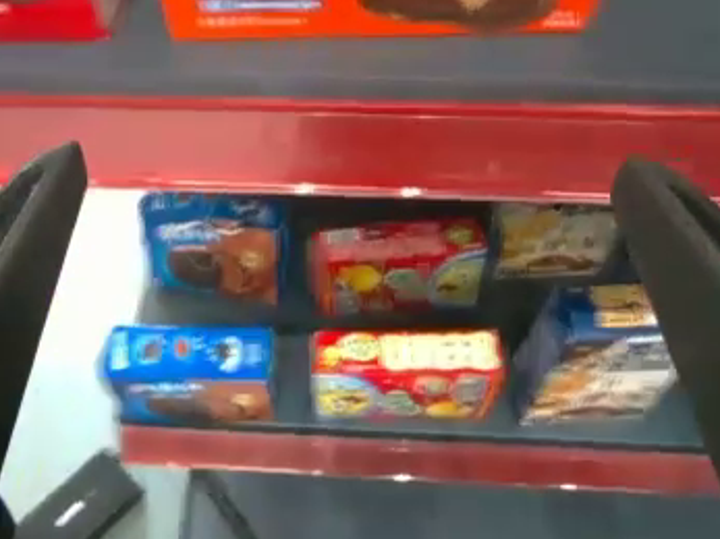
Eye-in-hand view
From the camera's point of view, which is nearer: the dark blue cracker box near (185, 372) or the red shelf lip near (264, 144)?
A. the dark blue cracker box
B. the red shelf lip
B. the red shelf lip
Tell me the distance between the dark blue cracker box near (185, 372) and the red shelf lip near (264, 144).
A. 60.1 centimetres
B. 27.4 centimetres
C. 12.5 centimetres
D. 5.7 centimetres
B. 27.4 centimetres
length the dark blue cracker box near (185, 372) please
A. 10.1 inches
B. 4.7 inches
B. 4.7 inches
